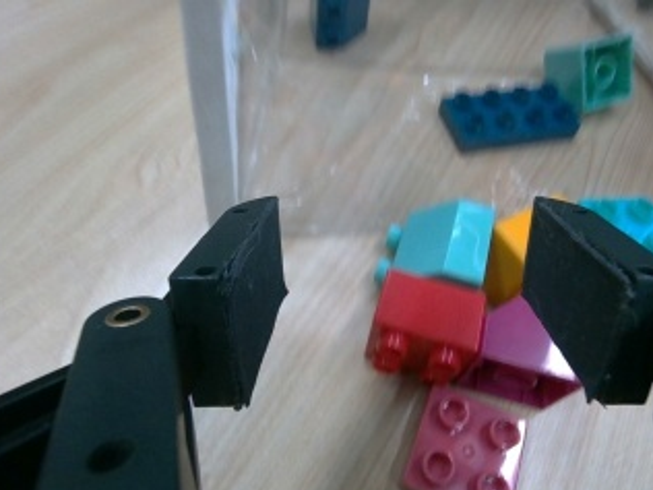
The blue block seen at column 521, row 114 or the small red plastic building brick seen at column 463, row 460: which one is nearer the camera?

the small red plastic building brick

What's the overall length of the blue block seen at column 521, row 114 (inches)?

2.6 inches

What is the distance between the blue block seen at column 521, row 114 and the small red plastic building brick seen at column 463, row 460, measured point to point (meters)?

0.161 meters

